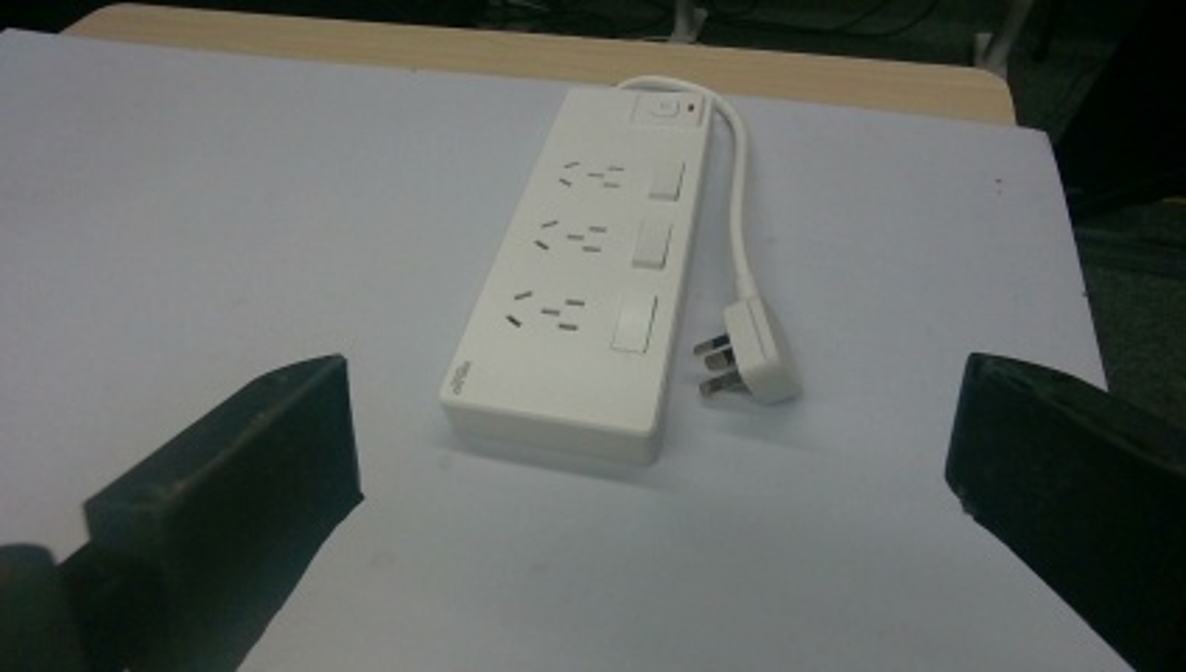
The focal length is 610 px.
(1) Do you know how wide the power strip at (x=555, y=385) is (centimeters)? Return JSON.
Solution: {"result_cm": 8.4}
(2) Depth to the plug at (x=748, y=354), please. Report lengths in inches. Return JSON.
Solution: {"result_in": 8.9}
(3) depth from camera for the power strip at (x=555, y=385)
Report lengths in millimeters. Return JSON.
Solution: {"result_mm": 234}
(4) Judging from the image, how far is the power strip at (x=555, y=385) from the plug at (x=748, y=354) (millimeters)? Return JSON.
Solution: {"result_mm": 73}
